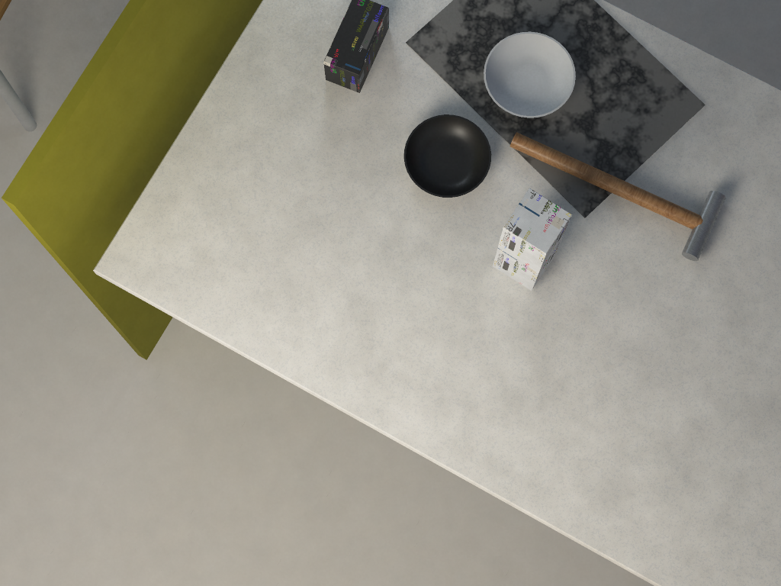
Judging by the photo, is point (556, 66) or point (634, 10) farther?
point (634, 10)

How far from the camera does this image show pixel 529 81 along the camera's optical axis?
2.32m

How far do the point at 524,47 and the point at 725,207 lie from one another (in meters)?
0.40

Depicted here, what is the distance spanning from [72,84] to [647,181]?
1452 mm

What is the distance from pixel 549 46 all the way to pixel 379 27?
27.4cm

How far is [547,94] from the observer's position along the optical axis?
2.31m

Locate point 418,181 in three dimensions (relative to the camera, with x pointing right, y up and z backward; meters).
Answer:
(0.043, 0.173, -2.262)

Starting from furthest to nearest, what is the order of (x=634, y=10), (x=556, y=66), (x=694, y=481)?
(x=634, y=10) → (x=556, y=66) → (x=694, y=481)

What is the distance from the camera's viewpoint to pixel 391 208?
2274 millimetres

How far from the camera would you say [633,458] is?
2.18 metres

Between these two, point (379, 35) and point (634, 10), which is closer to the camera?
point (379, 35)

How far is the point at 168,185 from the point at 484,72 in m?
0.52

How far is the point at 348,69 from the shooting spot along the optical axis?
2247 millimetres

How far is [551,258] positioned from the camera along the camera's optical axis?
7.224 feet

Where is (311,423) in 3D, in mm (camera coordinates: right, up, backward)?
(-163, -268, -3018)

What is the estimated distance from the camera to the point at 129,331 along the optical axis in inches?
110.90

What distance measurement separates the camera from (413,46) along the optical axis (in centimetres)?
233.5
